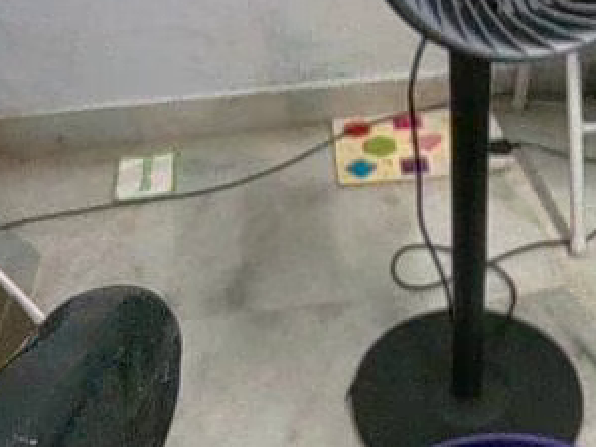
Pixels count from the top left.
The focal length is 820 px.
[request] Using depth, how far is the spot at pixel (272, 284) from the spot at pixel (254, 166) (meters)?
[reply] Approximately 0.290 m.
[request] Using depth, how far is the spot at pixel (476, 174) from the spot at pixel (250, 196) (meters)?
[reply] Approximately 0.625 m.
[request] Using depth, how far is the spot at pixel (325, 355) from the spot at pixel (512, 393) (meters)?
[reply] Approximately 0.255 m.
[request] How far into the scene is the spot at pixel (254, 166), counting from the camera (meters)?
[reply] It's about 1.431 m away.
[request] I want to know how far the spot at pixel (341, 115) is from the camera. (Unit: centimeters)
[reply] Its depth is about 150.0 cm.
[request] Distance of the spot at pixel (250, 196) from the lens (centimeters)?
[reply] About 137.1 cm.
